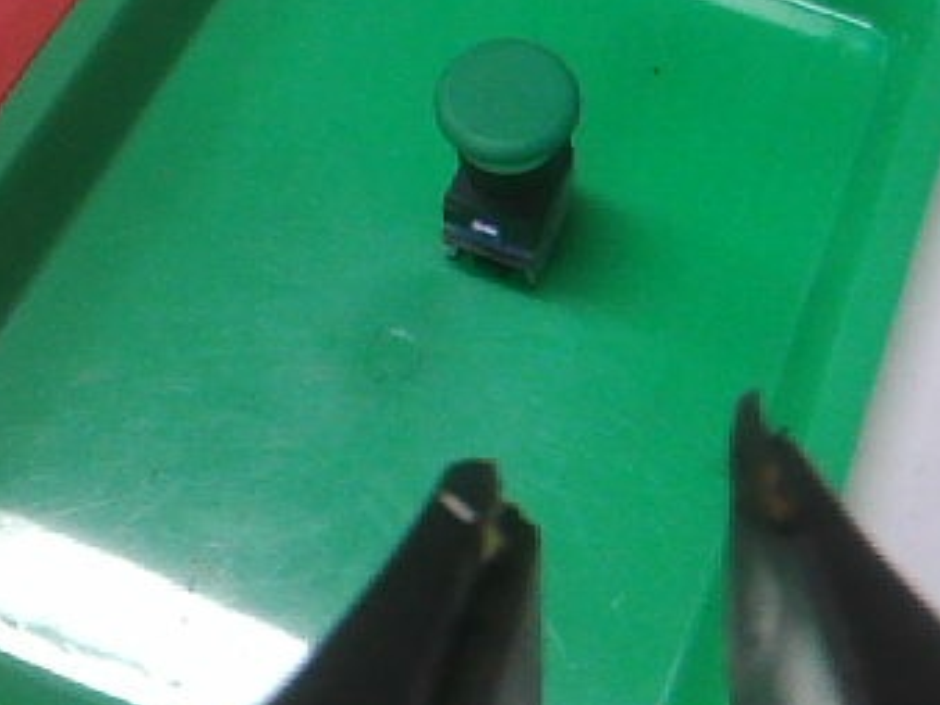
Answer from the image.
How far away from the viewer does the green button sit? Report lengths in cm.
35.1 cm
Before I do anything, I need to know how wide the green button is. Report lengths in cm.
3.6 cm
